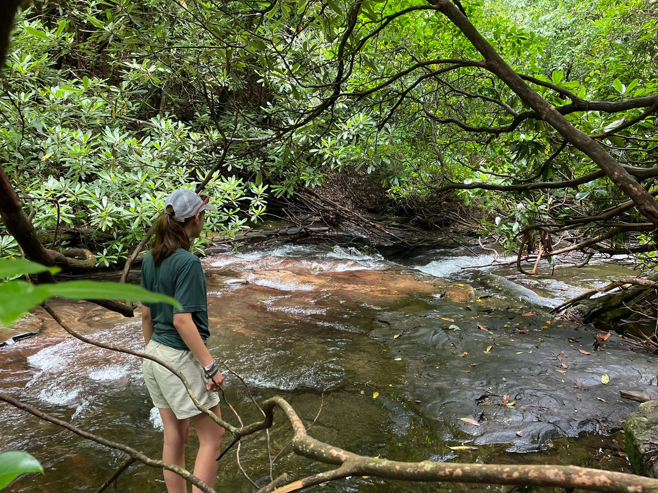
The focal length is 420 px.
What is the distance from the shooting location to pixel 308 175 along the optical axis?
35.0 feet

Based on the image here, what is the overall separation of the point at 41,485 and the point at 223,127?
7296 mm

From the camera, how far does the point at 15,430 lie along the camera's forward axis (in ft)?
11.7

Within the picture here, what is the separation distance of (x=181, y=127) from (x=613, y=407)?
21.4ft

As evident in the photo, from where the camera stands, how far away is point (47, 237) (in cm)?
689

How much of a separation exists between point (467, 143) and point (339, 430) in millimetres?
5845

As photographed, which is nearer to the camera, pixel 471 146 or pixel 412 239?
pixel 471 146

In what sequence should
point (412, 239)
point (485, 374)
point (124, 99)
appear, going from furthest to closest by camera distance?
point (412, 239), point (124, 99), point (485, 374)

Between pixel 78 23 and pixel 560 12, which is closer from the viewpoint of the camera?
pixel 78 23

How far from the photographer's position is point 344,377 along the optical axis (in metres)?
4.55

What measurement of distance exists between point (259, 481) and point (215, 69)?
5.00 metres

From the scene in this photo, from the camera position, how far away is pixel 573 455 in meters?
3.24

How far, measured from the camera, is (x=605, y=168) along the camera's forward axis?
2.23 m

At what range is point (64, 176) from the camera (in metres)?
6.72

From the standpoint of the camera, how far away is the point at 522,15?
17444 millimetres

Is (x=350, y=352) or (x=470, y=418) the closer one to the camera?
(x=470, y=418)

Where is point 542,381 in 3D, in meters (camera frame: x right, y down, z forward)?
(2.12, 1.34, 4.21)

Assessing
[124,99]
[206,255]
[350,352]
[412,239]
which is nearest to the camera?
[350,352]

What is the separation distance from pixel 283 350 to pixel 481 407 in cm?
240

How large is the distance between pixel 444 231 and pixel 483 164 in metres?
6.81

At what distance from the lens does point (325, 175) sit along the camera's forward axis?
11266 mm

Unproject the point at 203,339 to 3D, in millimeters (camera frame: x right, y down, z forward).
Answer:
(-850, 632, 2878)

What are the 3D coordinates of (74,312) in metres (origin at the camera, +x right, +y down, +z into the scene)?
(-3.84, 0.99, 6.41)
